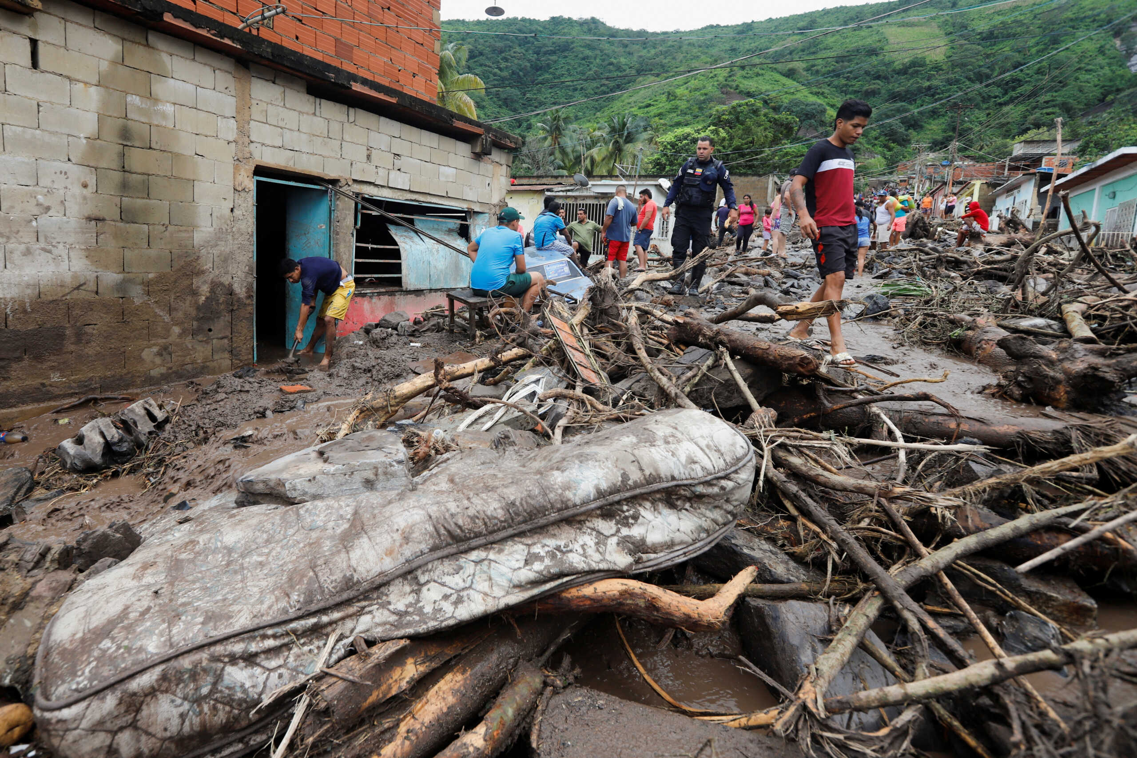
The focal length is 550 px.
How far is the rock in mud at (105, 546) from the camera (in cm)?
202.0
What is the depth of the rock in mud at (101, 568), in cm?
190.4
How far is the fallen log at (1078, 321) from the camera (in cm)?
416.8
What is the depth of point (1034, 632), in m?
1.764
